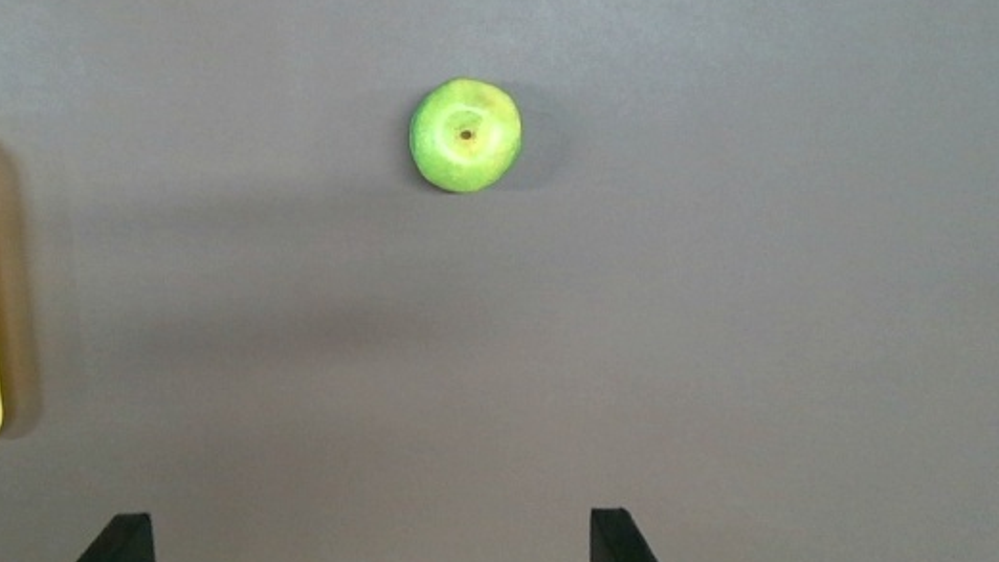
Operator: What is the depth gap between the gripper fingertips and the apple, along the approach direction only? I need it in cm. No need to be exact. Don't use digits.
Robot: thirty-six centimetres
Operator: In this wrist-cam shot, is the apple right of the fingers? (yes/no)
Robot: yes
